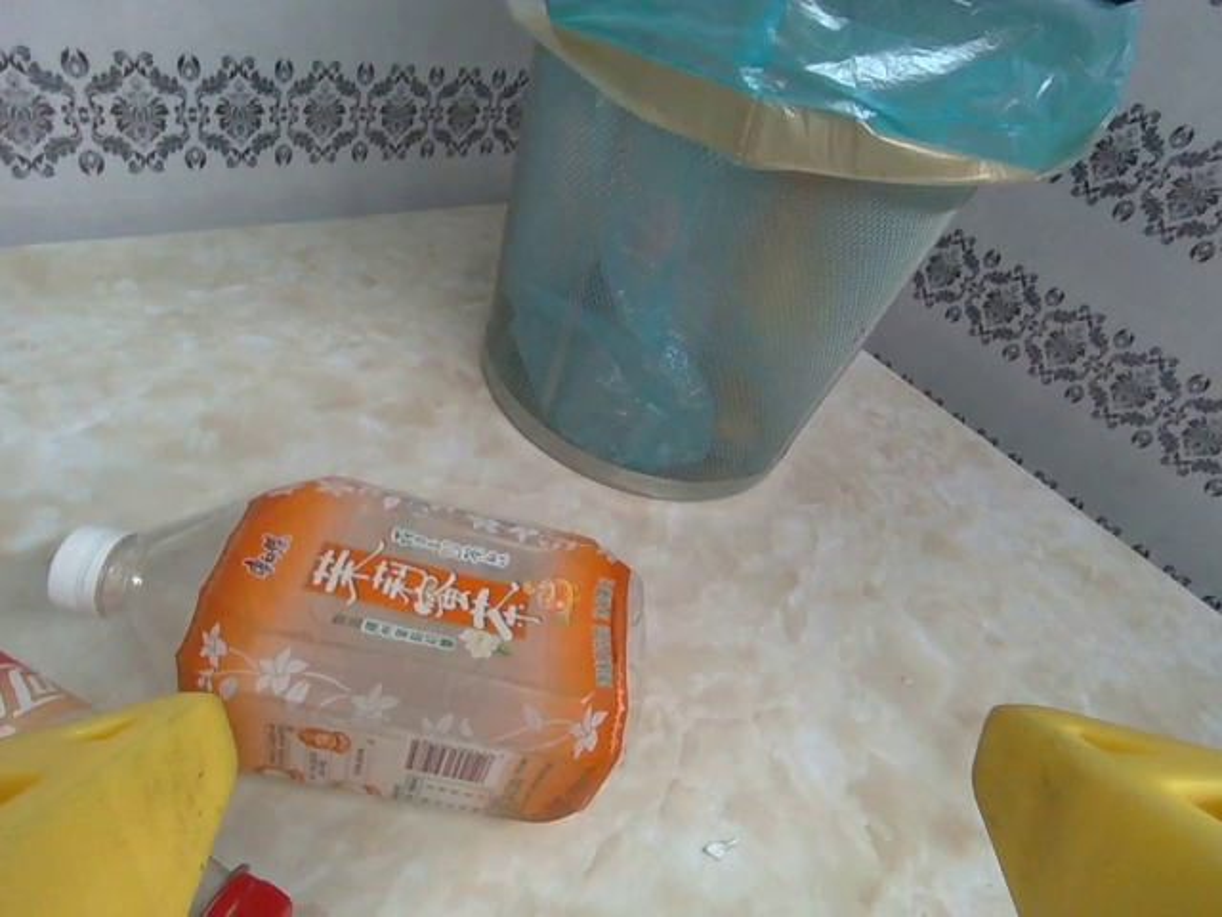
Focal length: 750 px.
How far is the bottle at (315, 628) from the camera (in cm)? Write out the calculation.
Physical span ≈ 19.9 cm
Edges: (48, 575), (628, 691)
Span in pixels = √((628 - 48)² + (691 - 575)²) = 591 px
Distance = focal length × physical span / span in pixels = 750 × 19.9 / 591 = 25.3 cm
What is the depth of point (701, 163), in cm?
32.1
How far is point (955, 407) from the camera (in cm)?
69.3
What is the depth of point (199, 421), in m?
0.38
